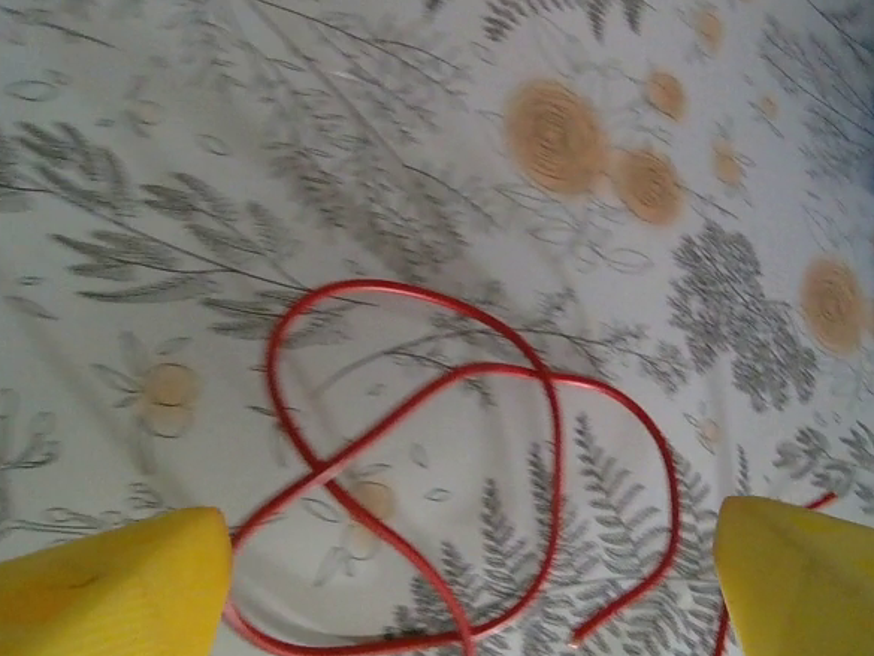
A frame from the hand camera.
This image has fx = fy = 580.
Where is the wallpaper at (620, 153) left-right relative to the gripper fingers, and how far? 54 millimetres to the right
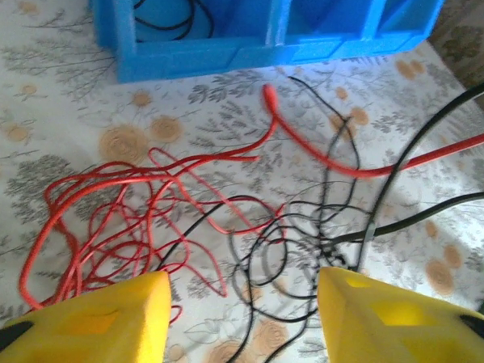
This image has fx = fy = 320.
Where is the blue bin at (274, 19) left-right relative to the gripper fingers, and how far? 31 millimetres to the right
